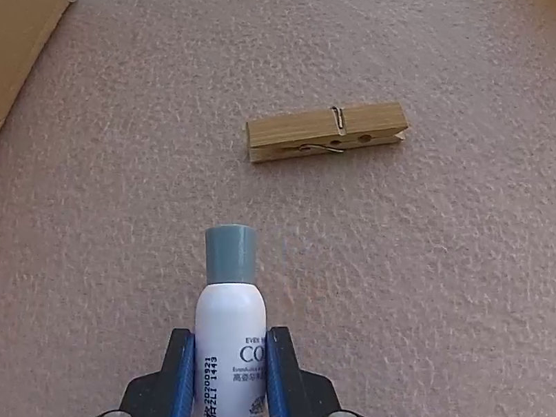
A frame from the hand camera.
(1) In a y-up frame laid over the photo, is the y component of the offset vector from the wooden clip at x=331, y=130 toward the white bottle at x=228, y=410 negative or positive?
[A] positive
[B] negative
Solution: B
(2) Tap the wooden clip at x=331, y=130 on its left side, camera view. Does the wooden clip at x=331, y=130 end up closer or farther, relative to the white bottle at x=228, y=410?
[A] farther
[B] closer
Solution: A
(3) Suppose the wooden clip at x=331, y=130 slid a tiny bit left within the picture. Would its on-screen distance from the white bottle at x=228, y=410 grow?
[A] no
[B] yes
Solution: A
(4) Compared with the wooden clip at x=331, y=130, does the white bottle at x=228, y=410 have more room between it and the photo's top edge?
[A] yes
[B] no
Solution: A
